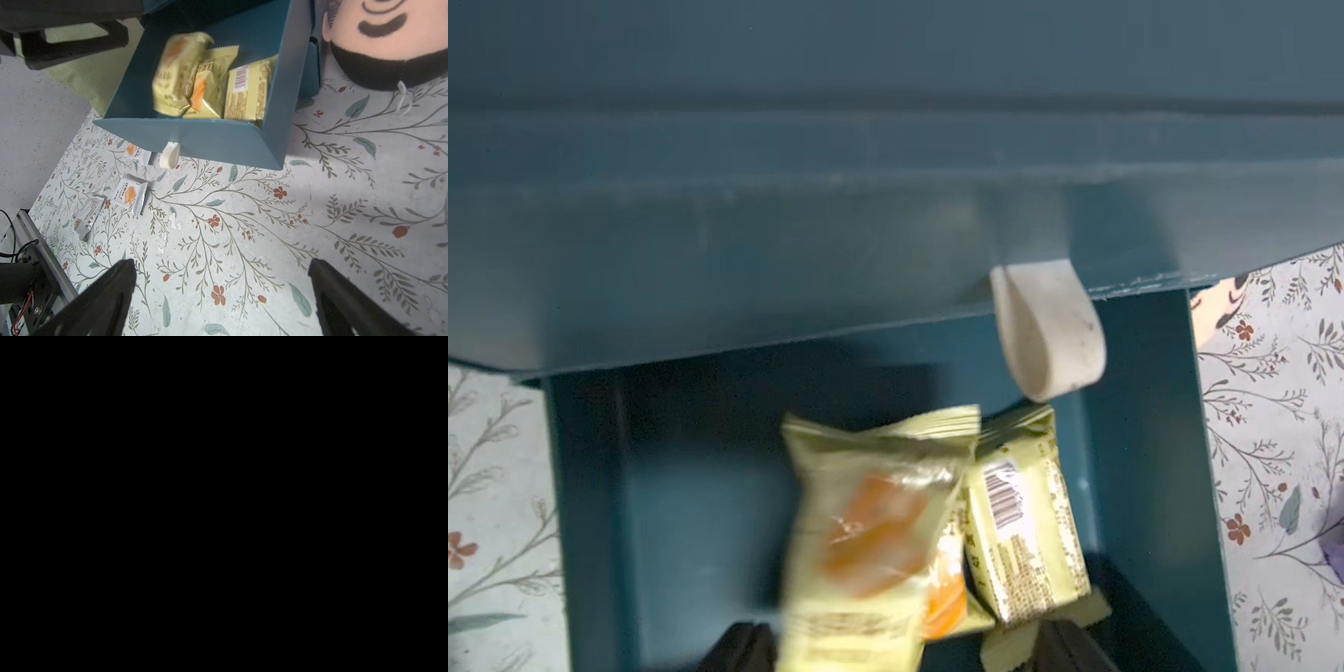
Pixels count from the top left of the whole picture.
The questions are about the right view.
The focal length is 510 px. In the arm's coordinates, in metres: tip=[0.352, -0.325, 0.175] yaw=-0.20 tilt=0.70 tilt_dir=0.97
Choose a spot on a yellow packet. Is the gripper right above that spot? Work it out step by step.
Yellow packet: pixel (863, 539)
Where the gripper would land: (848, 569)
Gap right in the image ≈ 0.004 m
Gap up in the image ≈ 0.008 m
Image right, in the arm's axes = (cos(yaw), sin(yaw)) = (cos(-0.20), sin(-0.20)) = (0.980, -0.199)
Image up, in the arm's axes = (-sin(yaw), cos(yaw)) = (0.199, 0.980)
Move = gap right × image right + gap up × image up = 0.004 × (0.980, -0.199) + 0.008 × (0.199, 0.980) = (0.006, 0.007) m
Target = tip + move = (0.352, -0.325) + (0.006, 0.007) = (0.358, -0.318) m
Distance to move = √(0.006² + 0.007²) = 0.009 m
Lined up (within 0.02 m)? 0.009 < 0.02, so yes
